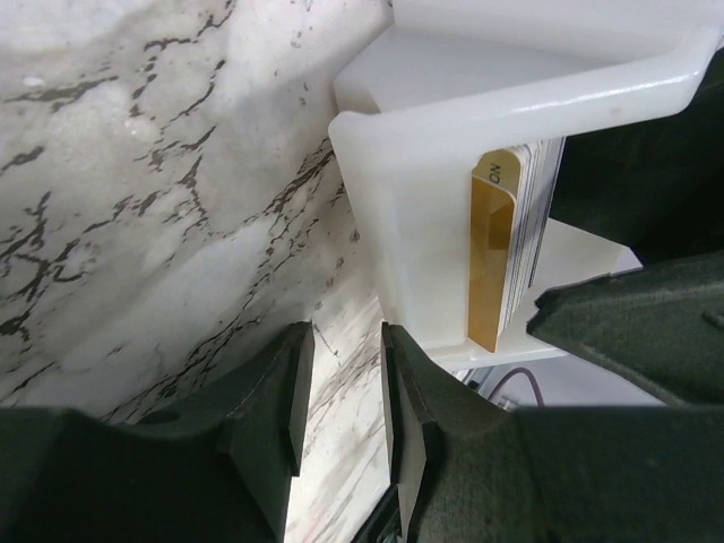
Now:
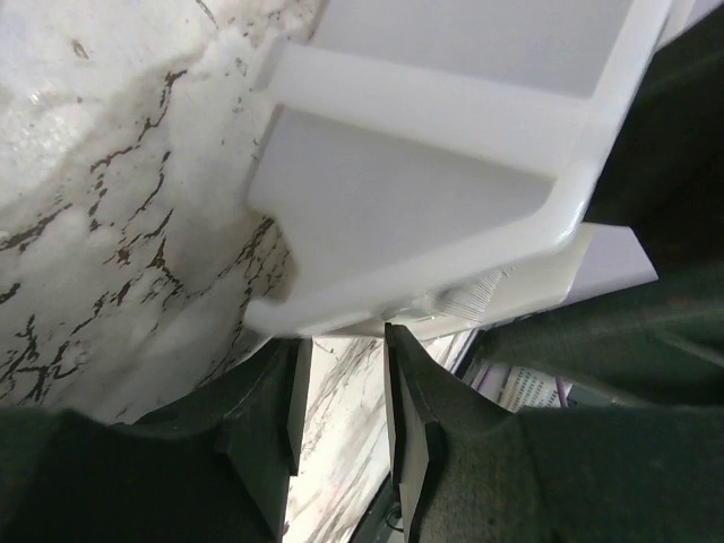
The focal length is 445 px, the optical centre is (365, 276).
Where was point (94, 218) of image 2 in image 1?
[136, 104]
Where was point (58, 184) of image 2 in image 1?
[108, 49]
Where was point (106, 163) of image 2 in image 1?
[162, 46]
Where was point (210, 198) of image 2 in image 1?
[253, 130]
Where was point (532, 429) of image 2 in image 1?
on the gripper
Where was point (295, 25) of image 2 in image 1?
out of view
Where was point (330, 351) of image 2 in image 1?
[335, 352]
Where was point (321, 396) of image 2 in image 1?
[318, 403]
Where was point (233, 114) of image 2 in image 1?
[291, 47]
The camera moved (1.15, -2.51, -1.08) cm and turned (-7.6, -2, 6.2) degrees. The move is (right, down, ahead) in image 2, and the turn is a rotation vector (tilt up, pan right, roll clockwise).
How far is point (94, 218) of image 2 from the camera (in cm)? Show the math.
Same point in image 1: (136, 104)
Lens distortion: small
Corrected for the turn = (136, 104) rotated by (7.6, 2, -6.2) degrees = (122, 63)
Disparity in y = 63 - 218 = -155 px
Pixels from centre = 63 - 276 = -213 px
Depth = (focal length * move down - pixels from centre * move ahead) / disparity = (445 * (-2.51) - (-213) * (-1.08)) / (-155) = (-1116.95 - 230.04) / (-155) = -1346.99 / (-155) = 8.7 cm
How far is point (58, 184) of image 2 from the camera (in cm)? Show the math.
Same point in image 1: (108, 49)
Lens distortion: small
Corrected for the turn = (108, 49) rotated by (7.6, 2, -6.2) degrees = (82, 6)
Disparity in y = 6 - 184 = -178 px
Pixels from centre = 6 - 276 = -270 px
Depth = (focal length * move down - pixels from centre * move ahead) / disparity = (445 * (-2.51) - (-270) * (-1.08)) / (-178) = (-1116.95 - 291.6) / (-178) = -1408.55 / (-178) = 7.9 cm
